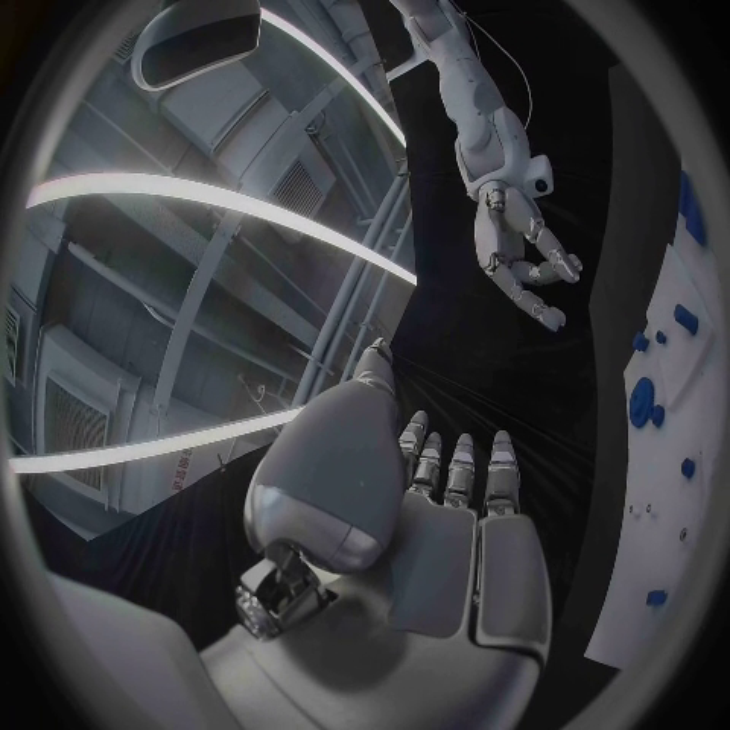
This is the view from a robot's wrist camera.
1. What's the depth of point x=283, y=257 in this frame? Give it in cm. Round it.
approx. 209 cm
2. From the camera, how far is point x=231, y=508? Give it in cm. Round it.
approx. 57 cm
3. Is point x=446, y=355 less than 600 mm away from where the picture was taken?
no
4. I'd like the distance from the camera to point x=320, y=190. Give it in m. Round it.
approx. 2.17 m
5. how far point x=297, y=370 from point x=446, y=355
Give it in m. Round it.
approx. 1.86 m
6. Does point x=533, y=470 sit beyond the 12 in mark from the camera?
yes
